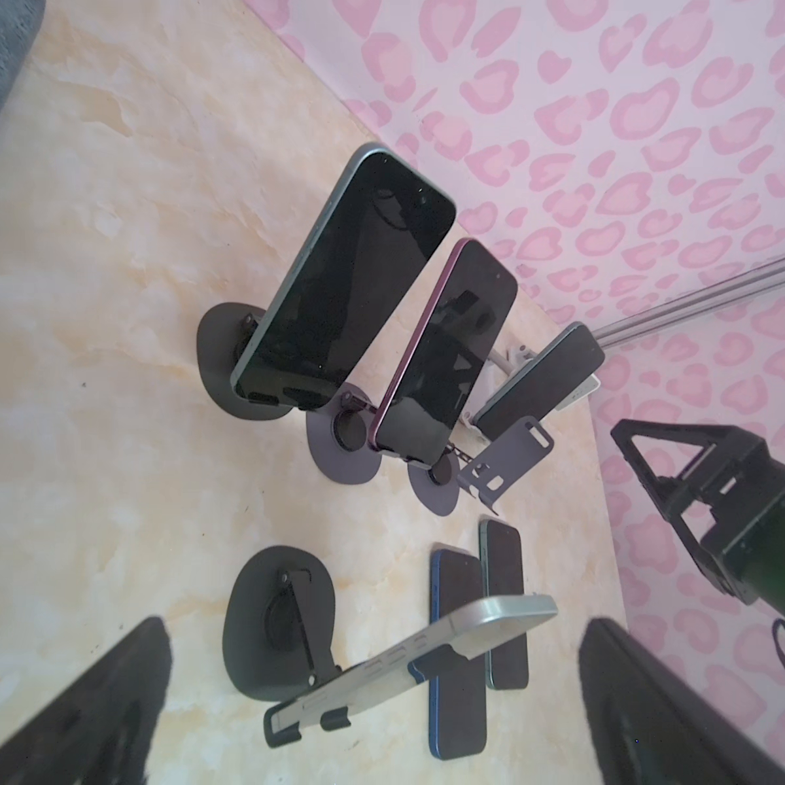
The approach-axis offset between the TCP and the dark stand at (348, 462) is 23.4 cm.
The approach-axis offset between the TCP and the blue phone at (457, 691) is 16.1 cm.
The approach-axis offset between the TCP and the black stand at (226, 328) is 23.4 cm.
